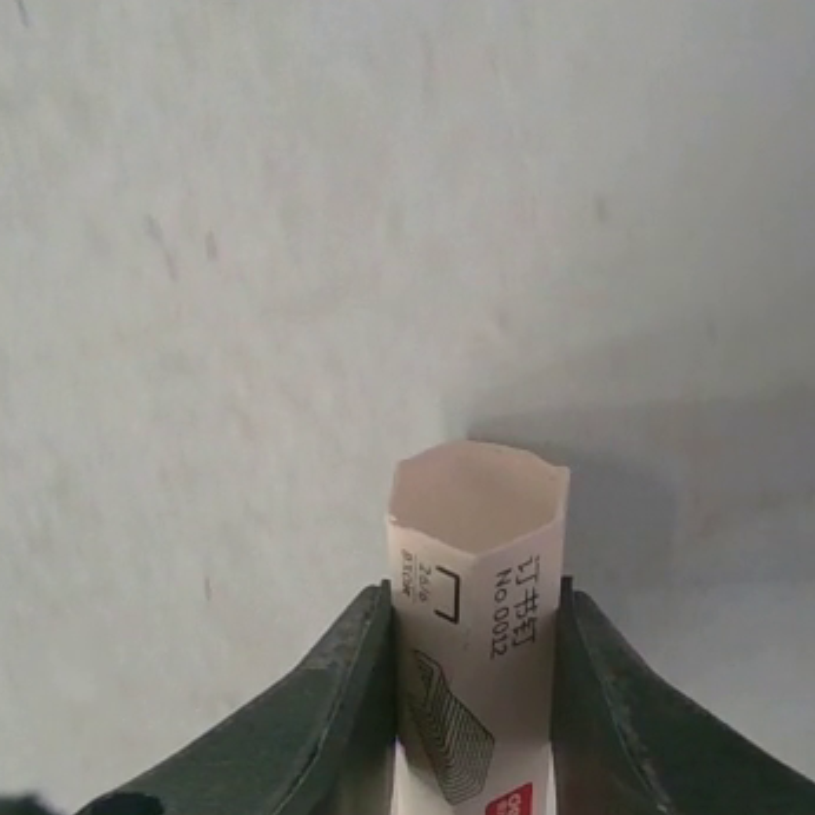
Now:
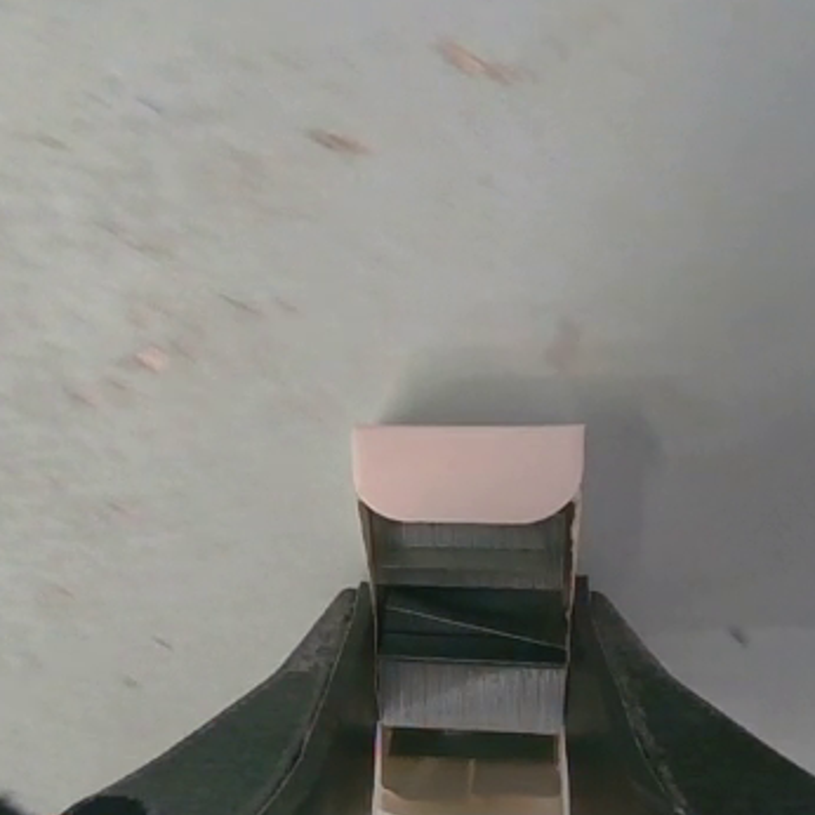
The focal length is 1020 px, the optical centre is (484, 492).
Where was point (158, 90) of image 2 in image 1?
[722, 322]
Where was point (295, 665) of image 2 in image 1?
on the gripper
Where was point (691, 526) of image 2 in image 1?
out of view
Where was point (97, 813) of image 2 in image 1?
on the gripper
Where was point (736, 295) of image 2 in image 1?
out of view
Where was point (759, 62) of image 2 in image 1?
out of view
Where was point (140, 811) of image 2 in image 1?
on the gripper
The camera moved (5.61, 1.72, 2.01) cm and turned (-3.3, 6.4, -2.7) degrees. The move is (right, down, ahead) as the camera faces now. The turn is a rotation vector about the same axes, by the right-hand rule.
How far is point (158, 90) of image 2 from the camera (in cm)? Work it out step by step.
In image 1: (722, 322)
Lens distortion: small
Corrected for the turn = (722, 322) rotated by (3.3, -6.4, 2.7) degrees = (615, 274)
Shift in x = 615 − 158 = 457 px
Pixels from centre = 615 − 484 = 131 px
Depth = (focal length × move right − pixels from centre × move ahead) ÷ shift = (1020 × 5.61 − 131 × 2.01) ÷ 457 = (5722.2 − 263.31) ÷ 457 = 5458.89 ÷ 457 = 11.9 cm
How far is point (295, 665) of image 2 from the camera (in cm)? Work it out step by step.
In image 1: it moves with the camera, so can't triangulate
Depth by eye ≈ 10.8 cm
